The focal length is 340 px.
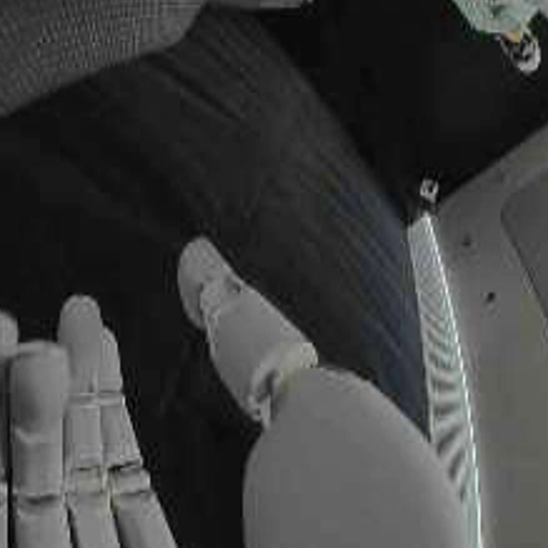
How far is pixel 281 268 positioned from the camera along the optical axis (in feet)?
4.176

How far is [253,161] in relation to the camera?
141.9 centimetres

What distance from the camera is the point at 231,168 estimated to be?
4.176ft

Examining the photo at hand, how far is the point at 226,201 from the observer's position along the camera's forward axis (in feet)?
3.851

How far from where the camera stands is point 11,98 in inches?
10.97

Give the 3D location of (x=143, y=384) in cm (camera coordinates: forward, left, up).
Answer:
(65.4, 27.2, -18.0)

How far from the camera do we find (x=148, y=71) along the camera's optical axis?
1.155 metres

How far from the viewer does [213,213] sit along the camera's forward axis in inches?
43.16

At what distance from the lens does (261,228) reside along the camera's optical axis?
1.268 m

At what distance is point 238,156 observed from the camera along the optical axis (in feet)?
4.413
